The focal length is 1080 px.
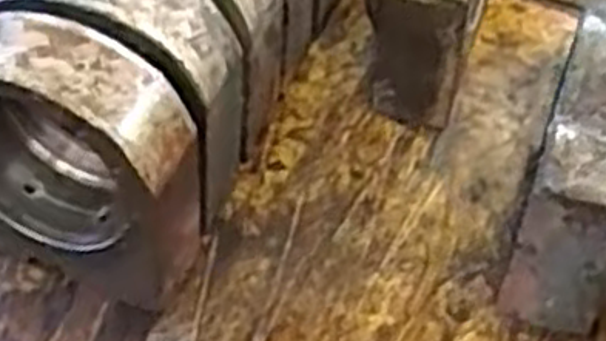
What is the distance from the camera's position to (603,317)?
3.062ft

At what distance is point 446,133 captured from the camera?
41.80 inches

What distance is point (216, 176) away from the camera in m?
0.93

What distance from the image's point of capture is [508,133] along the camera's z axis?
1.06 metres

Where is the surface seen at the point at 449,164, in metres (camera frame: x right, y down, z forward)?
(0.139, -0.006, 1.037)

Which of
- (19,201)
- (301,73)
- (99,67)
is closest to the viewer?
(99,67)

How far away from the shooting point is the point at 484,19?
3.774 feet

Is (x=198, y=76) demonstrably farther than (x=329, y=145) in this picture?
No

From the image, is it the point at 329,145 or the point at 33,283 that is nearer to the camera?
the point at 33,283

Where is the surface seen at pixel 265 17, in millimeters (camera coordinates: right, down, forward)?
(-32, -132, 935)

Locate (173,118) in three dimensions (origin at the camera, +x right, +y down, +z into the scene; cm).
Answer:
(-9.9, -4.0, 82.2)

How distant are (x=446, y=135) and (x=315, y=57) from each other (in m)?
0.16

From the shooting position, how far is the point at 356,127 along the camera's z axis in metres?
1.06

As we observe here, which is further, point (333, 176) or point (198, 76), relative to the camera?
point (333, 176)

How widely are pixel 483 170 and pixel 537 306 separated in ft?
0.59

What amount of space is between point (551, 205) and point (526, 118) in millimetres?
278

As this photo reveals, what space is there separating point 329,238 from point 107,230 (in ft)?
0.67

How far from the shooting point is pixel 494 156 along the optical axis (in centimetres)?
104.4

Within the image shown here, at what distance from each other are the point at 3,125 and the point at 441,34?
0.40 m

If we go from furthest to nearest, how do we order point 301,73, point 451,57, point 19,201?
point 301,73, point 451,57, point 19,201

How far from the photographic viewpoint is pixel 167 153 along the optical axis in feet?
2.66

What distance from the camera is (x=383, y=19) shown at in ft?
3.32

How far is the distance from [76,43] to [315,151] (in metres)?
0.32
